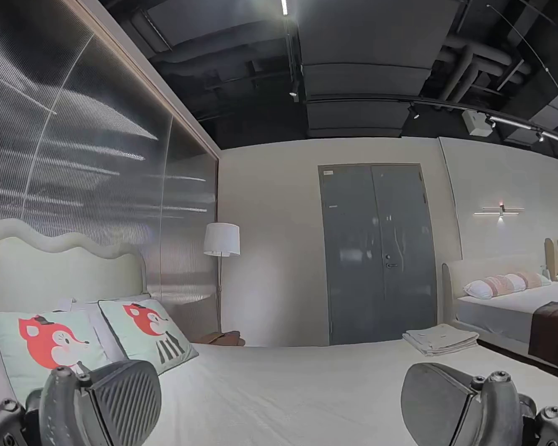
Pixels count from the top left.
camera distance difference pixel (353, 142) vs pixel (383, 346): 6.9 ft
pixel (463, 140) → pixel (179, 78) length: 14.3 ft
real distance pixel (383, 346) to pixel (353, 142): 9.1 ft
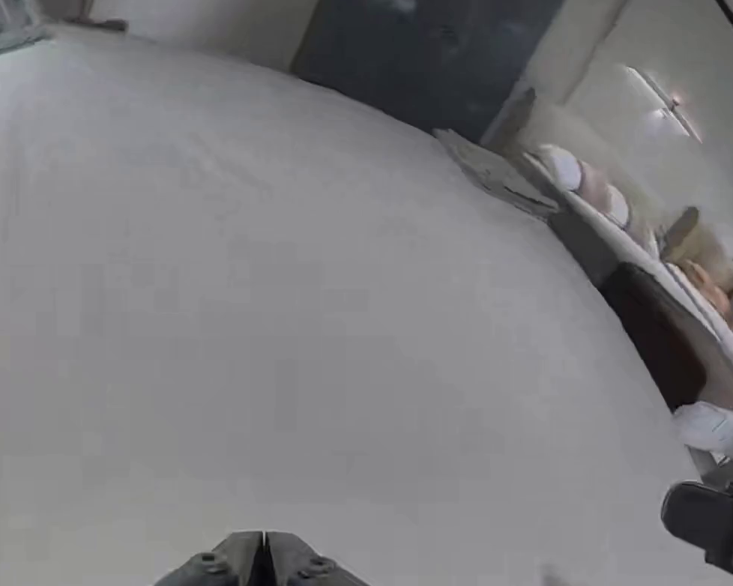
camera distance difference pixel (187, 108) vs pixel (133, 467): 1.3 ft
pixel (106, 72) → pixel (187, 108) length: 0.7 ft
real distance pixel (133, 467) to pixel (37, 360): 0.3 ft
